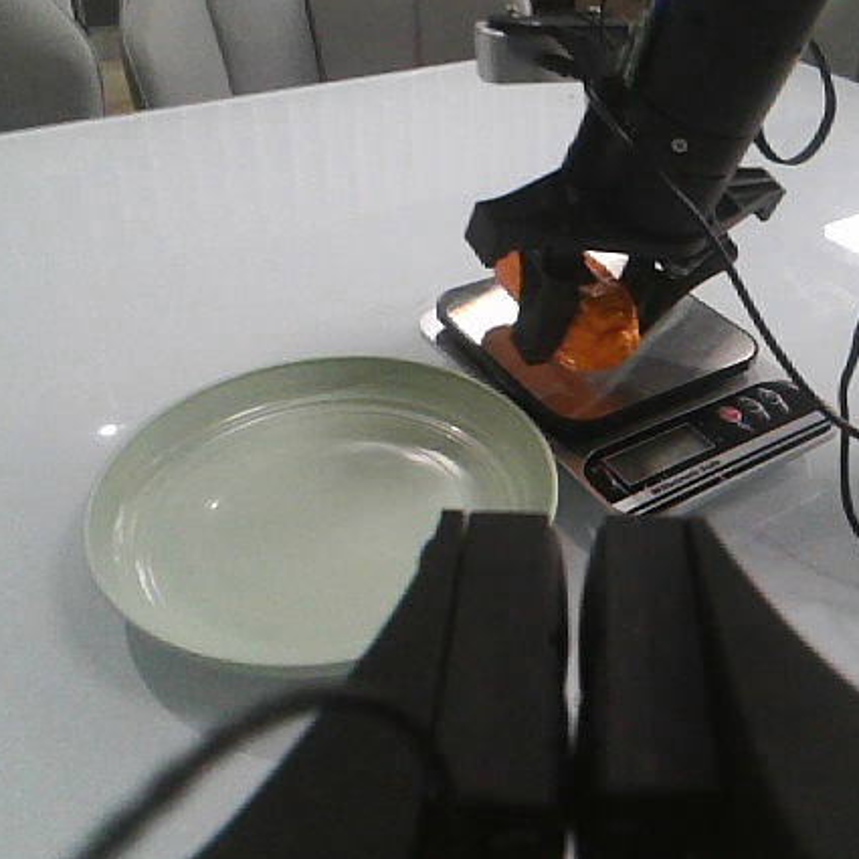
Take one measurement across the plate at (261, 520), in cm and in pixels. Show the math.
Real span: about 19.0 cm
Edge pixels: (138, 625), (470, 380)
Span in pixels = sqrt((470 - 138)^2 + (625 - 380)^2) = 413 px
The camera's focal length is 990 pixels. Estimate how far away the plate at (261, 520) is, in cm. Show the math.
Depth = focal length * real span / span in pixels = 990 * 19.0 / 413 = 45.5 cm
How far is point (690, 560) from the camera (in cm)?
10.2
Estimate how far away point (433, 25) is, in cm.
124.8
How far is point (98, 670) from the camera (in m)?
0.381
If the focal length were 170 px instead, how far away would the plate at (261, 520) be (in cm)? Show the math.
Depth = focal length * real span / span in pixels = 170 * 19.0 / 413 = 7.8 cm
